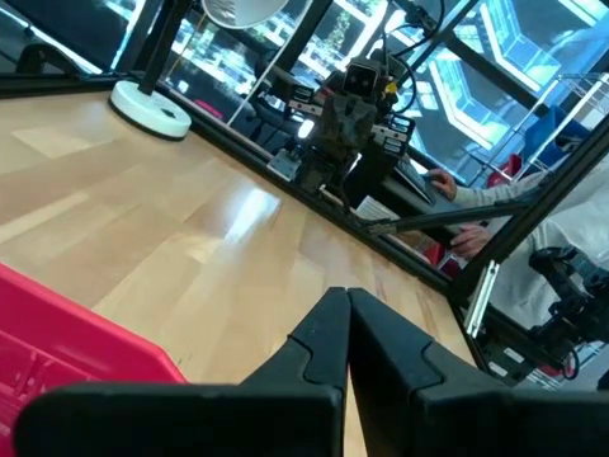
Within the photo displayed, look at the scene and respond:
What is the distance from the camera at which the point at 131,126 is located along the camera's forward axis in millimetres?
596

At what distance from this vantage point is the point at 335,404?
0.035 m

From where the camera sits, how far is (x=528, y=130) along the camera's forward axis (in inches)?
116.46

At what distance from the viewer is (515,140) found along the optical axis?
3.017 m

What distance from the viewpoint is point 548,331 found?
2.814 feet

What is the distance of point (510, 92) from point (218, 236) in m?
3.565

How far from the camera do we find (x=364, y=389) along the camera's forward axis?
0.083 m

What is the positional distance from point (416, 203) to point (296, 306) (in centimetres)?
79.4

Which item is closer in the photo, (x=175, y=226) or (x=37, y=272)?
(x=37, y=272)

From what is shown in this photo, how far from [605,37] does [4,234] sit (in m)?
4.157

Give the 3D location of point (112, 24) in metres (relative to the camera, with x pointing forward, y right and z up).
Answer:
(3.204, -1.516, 1.605)

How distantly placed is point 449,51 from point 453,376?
3.760 m

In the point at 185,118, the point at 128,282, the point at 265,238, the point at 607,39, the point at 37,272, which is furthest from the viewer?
the point at 607,39

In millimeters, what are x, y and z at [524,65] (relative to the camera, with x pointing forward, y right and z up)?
(3299, 1756, 1302)

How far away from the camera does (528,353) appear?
848 millimetres

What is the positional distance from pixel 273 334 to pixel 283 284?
0.308 feet

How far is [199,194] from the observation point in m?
0.543

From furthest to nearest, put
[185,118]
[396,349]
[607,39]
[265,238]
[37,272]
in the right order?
[607,39] > [185,118] > [265,238] > [37,272] > [396,349]

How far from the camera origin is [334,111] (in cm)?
56.1

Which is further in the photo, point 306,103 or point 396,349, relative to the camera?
point 306,103

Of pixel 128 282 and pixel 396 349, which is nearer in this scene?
pixel 396 349

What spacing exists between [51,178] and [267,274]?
0.788ft

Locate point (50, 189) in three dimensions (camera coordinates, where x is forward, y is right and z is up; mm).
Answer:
(374, -235, 36)
